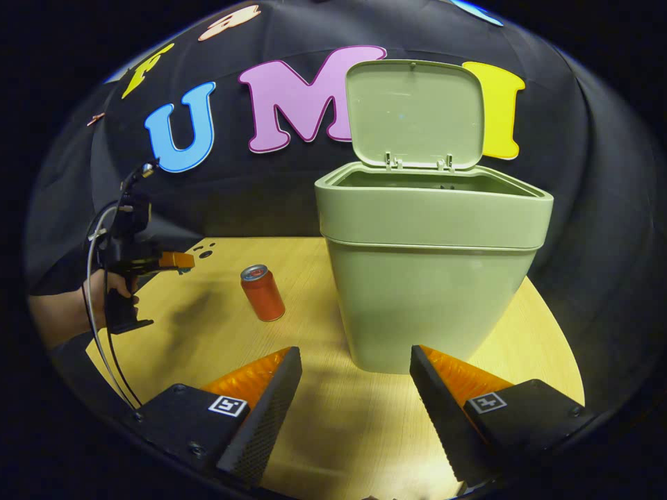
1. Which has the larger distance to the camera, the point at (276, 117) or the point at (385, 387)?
the point at (276, 117)
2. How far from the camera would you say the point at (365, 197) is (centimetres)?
roughly 13.3 cm
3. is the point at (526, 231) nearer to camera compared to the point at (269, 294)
yep
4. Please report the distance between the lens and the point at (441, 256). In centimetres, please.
roughly 14.0 cm
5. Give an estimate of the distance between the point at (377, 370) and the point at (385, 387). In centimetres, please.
roughly 3.3 cm
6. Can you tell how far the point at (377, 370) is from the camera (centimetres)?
roughly 27.4 cm
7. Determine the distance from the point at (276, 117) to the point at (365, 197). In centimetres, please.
roughly 46.3 cm
